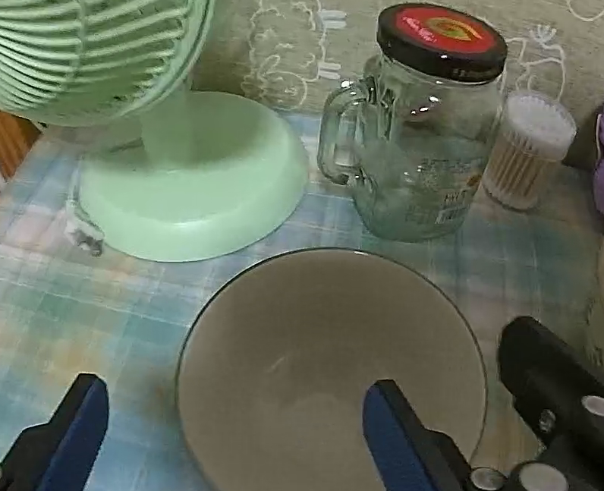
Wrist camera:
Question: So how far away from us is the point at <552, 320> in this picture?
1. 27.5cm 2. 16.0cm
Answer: 1. 27.5cm

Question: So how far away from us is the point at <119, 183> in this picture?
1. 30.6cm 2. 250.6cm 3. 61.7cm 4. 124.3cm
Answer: 1. 30.6cm

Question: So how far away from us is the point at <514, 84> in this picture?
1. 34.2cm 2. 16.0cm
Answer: 1. 34.2cm

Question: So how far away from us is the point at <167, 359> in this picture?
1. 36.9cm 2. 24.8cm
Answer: 2. 24.8cm

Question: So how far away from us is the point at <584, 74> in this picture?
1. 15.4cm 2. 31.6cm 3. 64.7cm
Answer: 2. 31.6cm

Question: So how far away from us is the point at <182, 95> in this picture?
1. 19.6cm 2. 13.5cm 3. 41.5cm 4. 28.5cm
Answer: 4. 28.5cm

